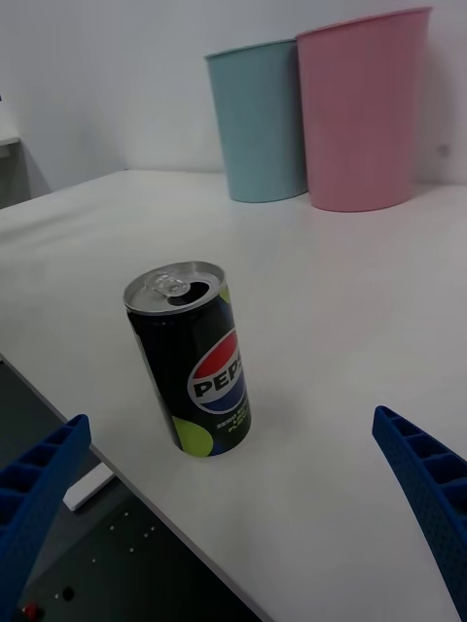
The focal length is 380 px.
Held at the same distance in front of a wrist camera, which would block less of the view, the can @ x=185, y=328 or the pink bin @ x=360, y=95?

The can

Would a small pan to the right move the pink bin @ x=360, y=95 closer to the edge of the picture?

No

